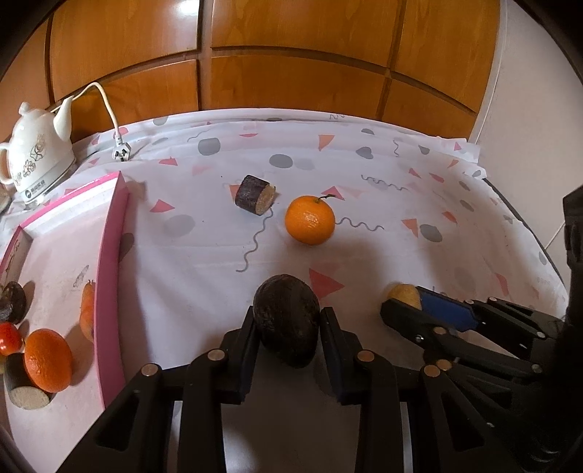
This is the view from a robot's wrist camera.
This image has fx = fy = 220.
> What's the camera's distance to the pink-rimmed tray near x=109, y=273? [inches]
5 in
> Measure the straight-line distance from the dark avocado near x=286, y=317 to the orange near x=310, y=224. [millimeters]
89 mm
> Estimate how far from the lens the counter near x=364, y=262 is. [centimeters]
18 cm
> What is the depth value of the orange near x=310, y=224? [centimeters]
17 cm
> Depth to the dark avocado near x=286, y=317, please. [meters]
0.09 m
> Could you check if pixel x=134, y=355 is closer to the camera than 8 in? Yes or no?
Yes
